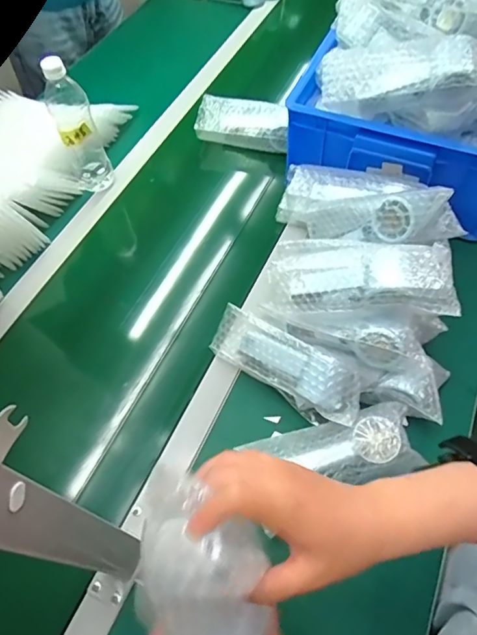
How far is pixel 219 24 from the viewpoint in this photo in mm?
1192

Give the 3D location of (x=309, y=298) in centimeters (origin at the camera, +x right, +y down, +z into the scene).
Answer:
(8.6, -2.3, 56.0)

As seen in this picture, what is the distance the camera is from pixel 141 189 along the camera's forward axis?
1353mm

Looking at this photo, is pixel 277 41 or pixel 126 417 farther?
pixel 277 41

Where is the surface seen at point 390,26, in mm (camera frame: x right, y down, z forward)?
(213, -408, 647)

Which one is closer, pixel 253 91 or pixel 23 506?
pixel 23 506

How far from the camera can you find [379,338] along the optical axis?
0.53 meters

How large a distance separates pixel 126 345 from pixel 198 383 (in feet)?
1.50

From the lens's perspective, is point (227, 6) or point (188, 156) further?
point (188, 156)

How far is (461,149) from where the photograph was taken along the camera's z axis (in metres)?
0.61

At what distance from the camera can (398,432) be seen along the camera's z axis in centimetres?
51.4

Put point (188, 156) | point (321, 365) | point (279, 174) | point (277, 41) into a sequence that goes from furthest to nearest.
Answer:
point (277, 41), point (188, 156), point (279, 174), point (321, 365)

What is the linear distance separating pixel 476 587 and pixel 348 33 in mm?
717

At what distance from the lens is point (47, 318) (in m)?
0.84

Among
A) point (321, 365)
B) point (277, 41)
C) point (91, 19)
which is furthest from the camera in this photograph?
point (277, 41)

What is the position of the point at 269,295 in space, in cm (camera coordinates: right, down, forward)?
(3.9, -2.8, 58.7)

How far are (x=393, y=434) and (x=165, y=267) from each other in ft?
3.59

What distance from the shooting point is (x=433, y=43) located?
59.6cm

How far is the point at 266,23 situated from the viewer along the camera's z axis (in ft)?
4.05

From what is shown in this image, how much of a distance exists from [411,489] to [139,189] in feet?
3.99

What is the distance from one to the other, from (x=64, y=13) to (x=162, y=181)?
456 millimetres

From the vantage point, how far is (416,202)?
544mm

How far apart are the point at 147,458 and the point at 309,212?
397mm
